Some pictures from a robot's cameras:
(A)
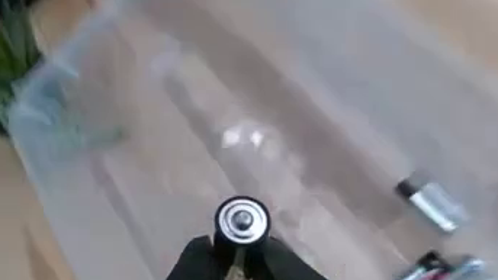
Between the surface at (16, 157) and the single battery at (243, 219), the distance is 45.5 centimeters.
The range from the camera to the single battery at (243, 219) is 9.6 centimeters.
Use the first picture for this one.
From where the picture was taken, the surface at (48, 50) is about 51.6 centimeters away.
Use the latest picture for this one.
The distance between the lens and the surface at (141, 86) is 44.5 centimeters.
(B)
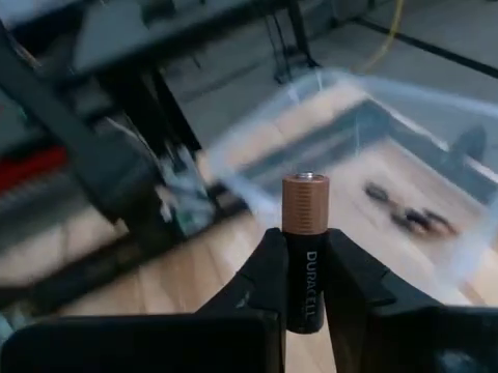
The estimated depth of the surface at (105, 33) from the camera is 87.8 centimeters.
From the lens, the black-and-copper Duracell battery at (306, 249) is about 9.5 centimeters away.
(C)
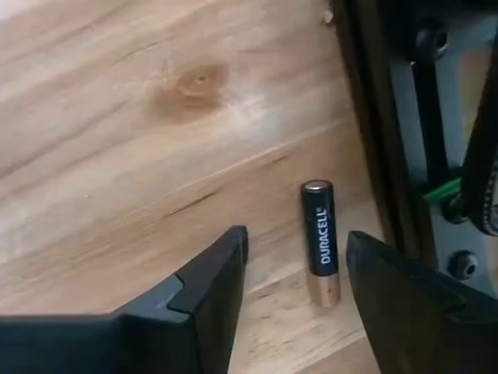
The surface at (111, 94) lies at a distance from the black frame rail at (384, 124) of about 7.1 centimeters.
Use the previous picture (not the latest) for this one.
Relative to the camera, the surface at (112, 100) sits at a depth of 79.4 centimeters.
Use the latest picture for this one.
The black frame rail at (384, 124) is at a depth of 9.2 centimeters.
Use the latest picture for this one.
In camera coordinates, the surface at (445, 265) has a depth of 9.9 centimeters.
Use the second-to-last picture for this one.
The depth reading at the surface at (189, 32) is 77.3 centimeters.
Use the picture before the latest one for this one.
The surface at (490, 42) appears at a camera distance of 205.0 centimeters.
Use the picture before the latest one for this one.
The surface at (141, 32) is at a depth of 79.6 centimeters.
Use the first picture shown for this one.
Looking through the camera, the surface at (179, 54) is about 44.1 centimeters away.
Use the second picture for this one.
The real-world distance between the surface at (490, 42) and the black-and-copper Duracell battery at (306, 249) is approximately 265.8 centimeters.
